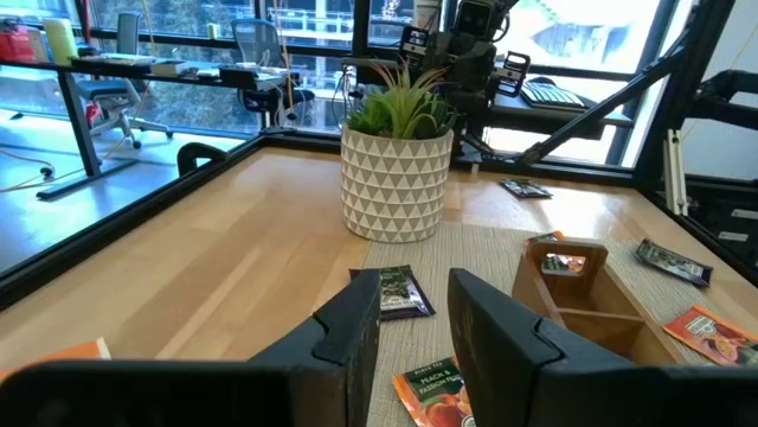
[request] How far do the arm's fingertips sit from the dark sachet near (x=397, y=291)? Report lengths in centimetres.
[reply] 26.2
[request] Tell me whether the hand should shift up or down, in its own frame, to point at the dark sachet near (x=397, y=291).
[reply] down
